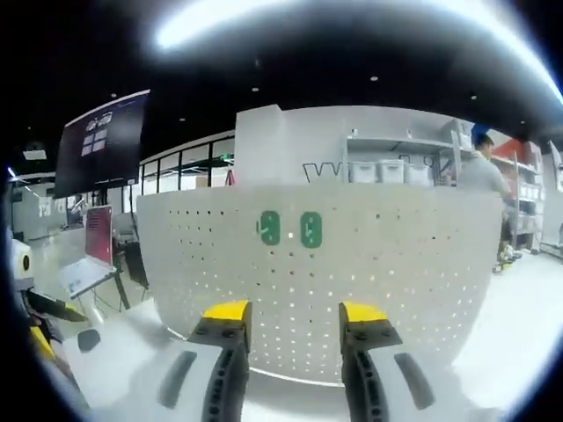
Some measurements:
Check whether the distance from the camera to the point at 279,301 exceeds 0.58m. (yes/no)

No

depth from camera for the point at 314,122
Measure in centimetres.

The distance from the camera to the point at 314,122 is 258.1cm.

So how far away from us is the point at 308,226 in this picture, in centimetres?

The point at 308,226 lies at roughly 22.1cm from the camera.

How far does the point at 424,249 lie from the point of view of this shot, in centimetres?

Relative to the camera, the point at 424,249 sits at a depth of 18.5cm.

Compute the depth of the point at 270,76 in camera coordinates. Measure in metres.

From the lens, the point at 270,76 is about 1.857m away.

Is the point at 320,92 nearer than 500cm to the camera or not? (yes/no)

Yes

